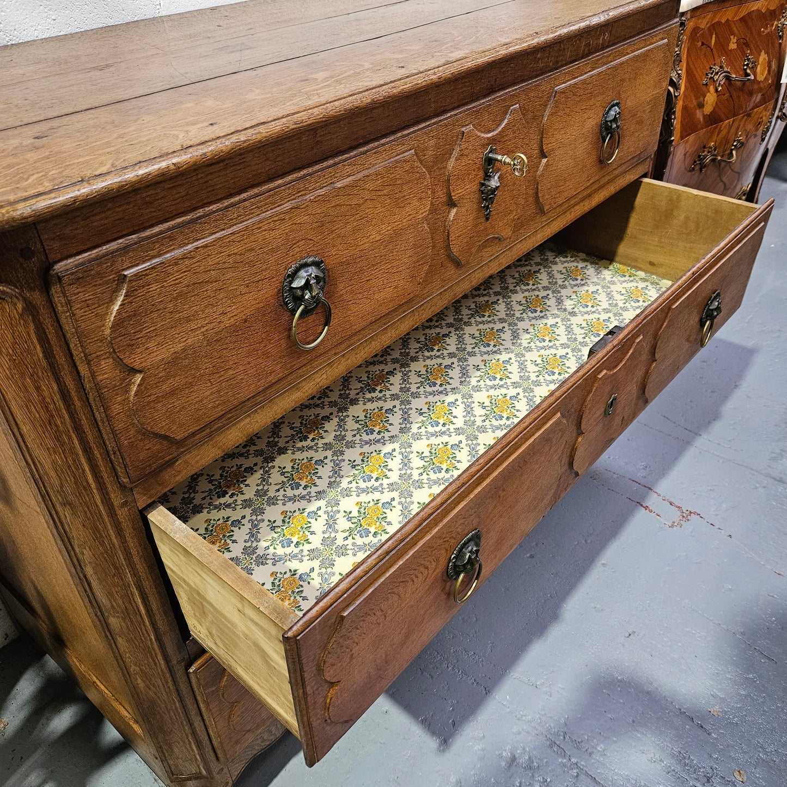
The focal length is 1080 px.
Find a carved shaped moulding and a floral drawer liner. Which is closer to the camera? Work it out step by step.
Carved shaped moulding: pixel (231, 300), depth: about 114.2 cm
Floral drawer liner: pixel (404, 421), depth: about 155.3 cm
Comparison: 114.2 < 155.3
Closer: carved shaped moulding
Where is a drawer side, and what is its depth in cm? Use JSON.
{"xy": [228, 614], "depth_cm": 114.5}
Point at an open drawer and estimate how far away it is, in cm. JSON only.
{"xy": [443, 453], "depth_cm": 149.0}
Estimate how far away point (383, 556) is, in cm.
113.7
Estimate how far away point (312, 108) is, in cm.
113.9
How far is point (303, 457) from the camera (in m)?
1.49
